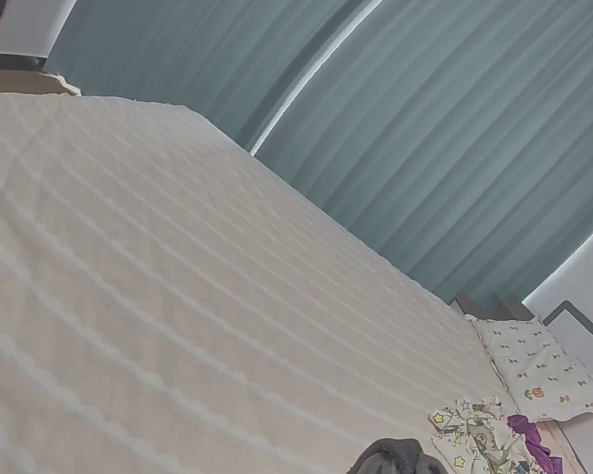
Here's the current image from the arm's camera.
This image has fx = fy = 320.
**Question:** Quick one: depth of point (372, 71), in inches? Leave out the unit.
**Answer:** 58.6

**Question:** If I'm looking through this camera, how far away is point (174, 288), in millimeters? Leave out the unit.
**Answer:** 489

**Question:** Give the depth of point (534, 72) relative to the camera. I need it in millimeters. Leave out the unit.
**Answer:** 1281

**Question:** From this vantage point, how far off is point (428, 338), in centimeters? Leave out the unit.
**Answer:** 92.0

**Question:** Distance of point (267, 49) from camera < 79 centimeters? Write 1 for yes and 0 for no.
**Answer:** 0

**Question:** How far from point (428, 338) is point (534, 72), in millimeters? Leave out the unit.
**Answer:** 1482

